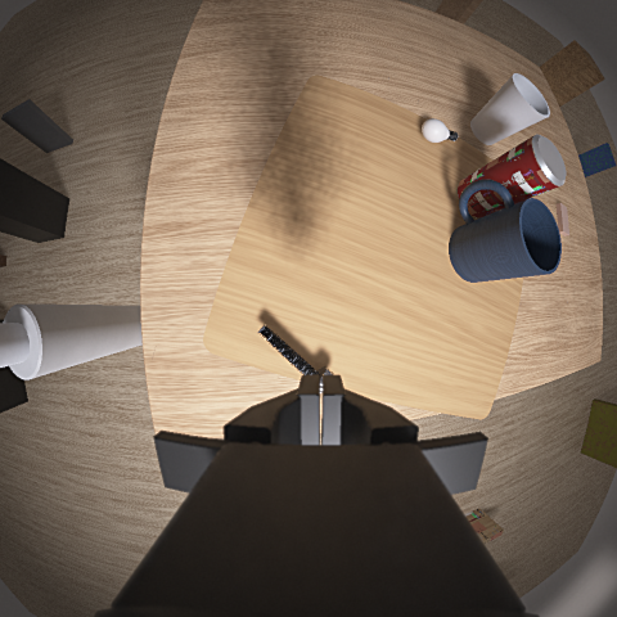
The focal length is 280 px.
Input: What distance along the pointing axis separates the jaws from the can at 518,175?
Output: It's 6.3 centimeters.
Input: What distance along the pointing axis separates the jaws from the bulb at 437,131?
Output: It's 13.1 centimeters.
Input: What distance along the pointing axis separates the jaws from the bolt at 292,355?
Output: It's 10.8 centimeters.
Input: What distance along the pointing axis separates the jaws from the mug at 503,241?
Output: It's 7.3 centimeters.
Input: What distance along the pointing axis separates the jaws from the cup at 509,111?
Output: It's 9.6 centimeters.
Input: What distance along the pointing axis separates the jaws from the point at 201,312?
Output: It's 11.2 centimeters.
